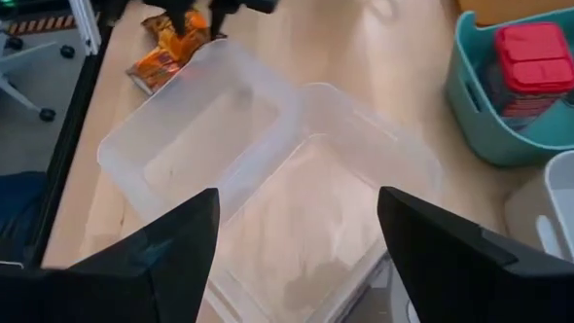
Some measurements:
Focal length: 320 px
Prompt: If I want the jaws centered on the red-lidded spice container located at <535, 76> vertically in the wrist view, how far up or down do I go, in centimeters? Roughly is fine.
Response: up: 2

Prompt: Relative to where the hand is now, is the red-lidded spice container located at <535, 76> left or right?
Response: right

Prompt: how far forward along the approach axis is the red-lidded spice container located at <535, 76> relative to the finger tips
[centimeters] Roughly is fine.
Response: 15

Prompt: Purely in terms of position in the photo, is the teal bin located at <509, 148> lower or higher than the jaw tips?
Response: higher

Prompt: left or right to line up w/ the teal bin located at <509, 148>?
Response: right

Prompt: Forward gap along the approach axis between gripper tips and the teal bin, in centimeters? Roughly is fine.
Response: 14

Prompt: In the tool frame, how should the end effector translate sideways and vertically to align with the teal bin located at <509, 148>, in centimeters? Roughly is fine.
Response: right: 19, down: 3

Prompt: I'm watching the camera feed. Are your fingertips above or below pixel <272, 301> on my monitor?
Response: above

